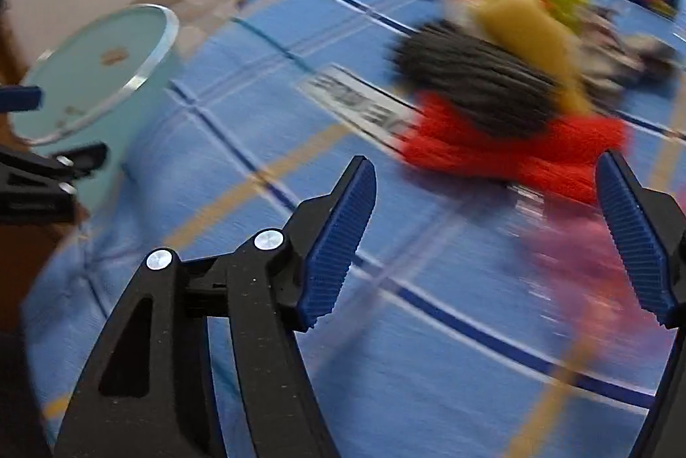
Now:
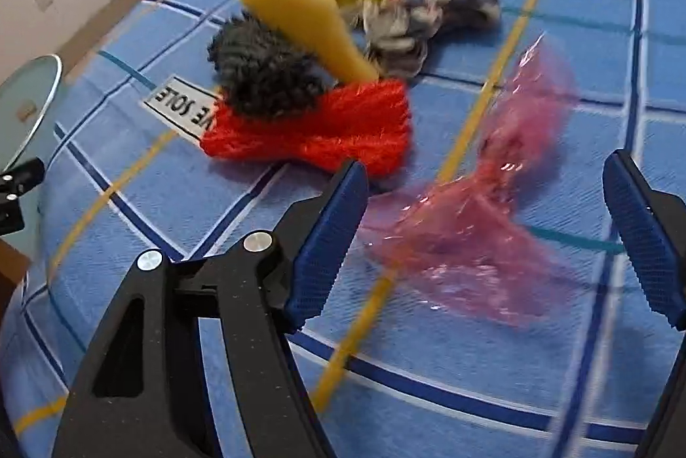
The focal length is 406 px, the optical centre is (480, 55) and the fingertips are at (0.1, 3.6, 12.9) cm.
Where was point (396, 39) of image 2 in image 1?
[599, 78]
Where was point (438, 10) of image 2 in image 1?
[634, 56]
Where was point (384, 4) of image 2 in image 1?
[587, 42]
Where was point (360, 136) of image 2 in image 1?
[578, 165]
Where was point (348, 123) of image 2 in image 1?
[572, 151]
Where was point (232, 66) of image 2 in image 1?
[488, 80]
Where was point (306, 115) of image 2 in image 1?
[534, 138]
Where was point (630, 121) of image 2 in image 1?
out of view
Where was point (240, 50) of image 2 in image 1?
[490, 64]
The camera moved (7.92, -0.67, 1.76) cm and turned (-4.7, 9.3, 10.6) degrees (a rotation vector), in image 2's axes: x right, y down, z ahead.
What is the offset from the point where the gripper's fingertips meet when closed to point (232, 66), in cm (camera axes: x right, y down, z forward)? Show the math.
Match in image 1: (488, 80)
Lens distortion: too large to triangulate
Depth ≈ 15.2 cm
Right of the camera ≈ -10.7 cm
Down from the camera ≈ 0.5 cm
From the fingertips = (right, down, depth) - fingertips = (-10.7, 0.5, 15.2) - (0.1, 3.6, 12.9) = (-10.8, -3.1, 2.3) cm
Between the fingers? no
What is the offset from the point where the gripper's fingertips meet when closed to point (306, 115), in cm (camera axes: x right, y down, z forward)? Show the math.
Match in image 1: (534, 138)
Lens distortion: too large to triangulate
Depth ≈ 16.9 cm
Right of the camera ≈ -7.8 cm
Down from the camera ≈ 2.7 cm
From the fingertips = (right, down, depth) - fingertips = (-7.8, 2.7, 16.9) - (0.1, 3.6, 12.9) = (-7.9, -0.9, 4.0) cm
Between the fingers? no
